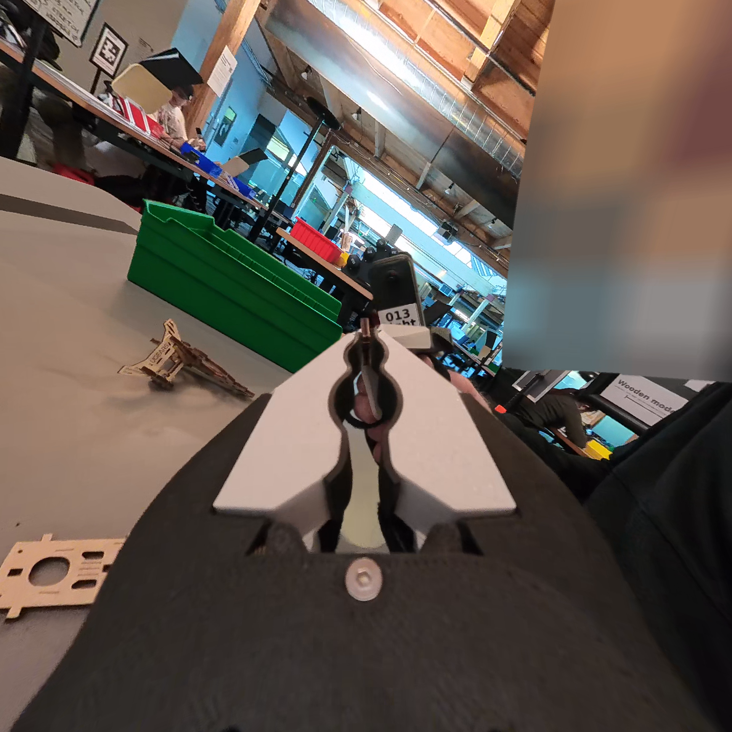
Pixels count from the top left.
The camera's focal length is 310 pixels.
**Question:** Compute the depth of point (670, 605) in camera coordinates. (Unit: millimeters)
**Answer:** It's roughly 143 millimeters from the lens.

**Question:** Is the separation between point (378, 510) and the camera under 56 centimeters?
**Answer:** yes

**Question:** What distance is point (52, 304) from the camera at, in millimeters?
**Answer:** The depth is 279 millimeters.

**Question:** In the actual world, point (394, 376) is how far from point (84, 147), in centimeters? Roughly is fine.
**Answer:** Somewhere around 322 centimeters.

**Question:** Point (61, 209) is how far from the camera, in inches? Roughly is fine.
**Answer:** Around 18 inches.

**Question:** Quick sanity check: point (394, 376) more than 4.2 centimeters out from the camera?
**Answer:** yes

